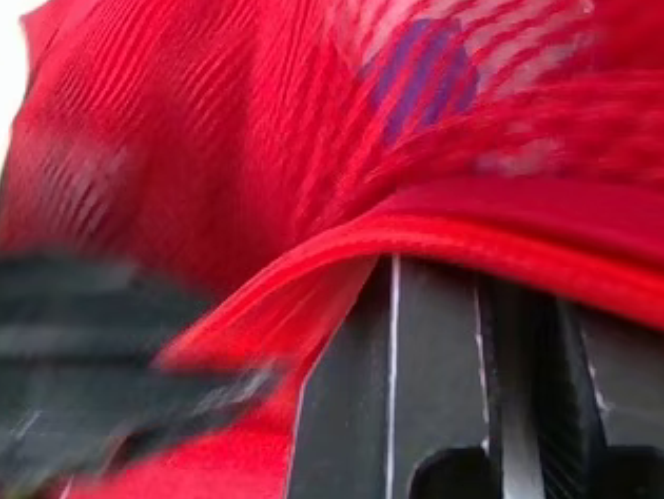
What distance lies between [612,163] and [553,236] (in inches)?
0.57

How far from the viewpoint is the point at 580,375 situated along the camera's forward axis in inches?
2.38

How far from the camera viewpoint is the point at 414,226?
0.223 feet

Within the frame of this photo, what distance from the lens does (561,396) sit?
0.06 meters

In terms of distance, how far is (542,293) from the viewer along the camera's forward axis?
66mm

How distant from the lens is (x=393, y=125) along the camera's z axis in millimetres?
107

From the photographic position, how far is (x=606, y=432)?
58 millimetres

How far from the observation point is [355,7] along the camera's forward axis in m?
0.11

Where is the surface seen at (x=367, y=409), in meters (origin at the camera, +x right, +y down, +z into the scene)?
(0.003, 0.012, 0.062)

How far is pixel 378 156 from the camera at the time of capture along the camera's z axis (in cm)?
10.5

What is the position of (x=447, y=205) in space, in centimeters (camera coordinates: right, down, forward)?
(1.0, -0.4, 6.9)

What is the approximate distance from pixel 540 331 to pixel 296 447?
0.073ft

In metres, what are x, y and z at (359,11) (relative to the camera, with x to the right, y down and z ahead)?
(0.004, -0.034, 0.112)

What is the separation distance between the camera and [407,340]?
0.208ft

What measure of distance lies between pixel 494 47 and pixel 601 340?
4.9 cm
